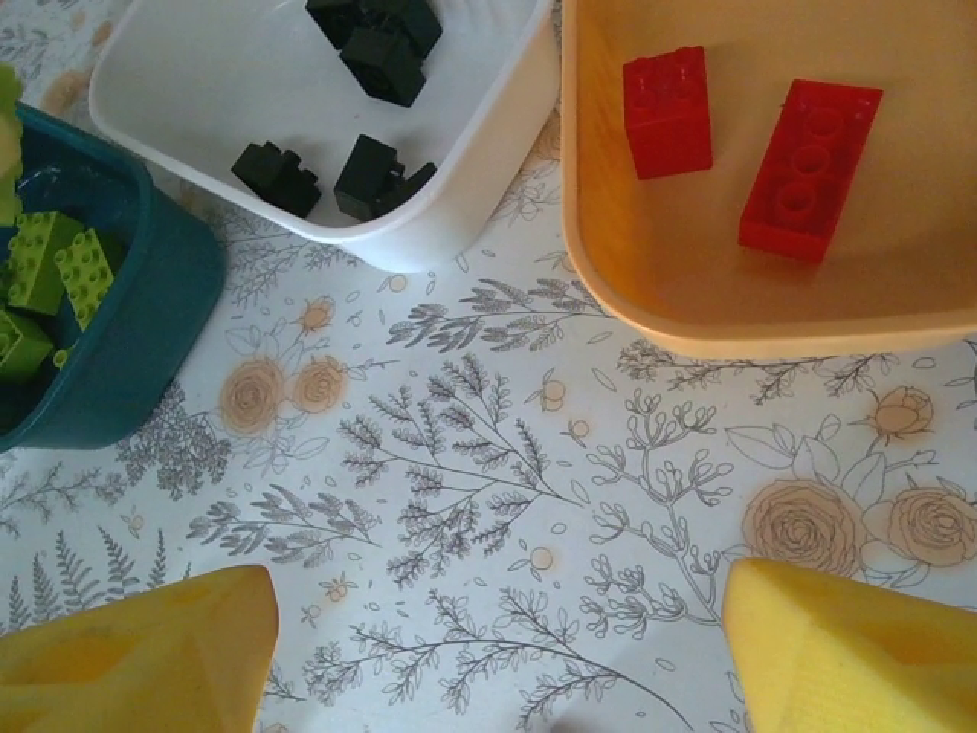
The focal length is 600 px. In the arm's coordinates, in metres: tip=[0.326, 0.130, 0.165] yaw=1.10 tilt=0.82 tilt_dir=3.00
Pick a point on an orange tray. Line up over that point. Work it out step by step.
Orange tray: pixel (658, 289)
Spot straight below the gripper: (629, 576)
Error right in the image ≈ 0.024 m
Error up in the image ≈ 0.113 m
Image right, in the arm's axes = (cos(yaw), sin(yaw)) = (cos(1.10), sin(1.10)) = (0.454, 0.891)
Image up, in the arm's axes = (-sin(yaw), cos(yaw)) = (-0.891, 0.454)
Move = error right × image right + error up × image up = 0.024 × (0.454, 0.891) + 0.113 × (-0.891, 0.454) = (-0.090, 0.073) m
Target = tip + move = (0.326, 0.130) + (-0.090, 0.073) = (0.236, 0.203) m
Distance to move = √((-0.090)² + 0.073²) = 0.116 m
Lined up before the move (within 0.02 m)? 0.116 ≥ 0.02, so no
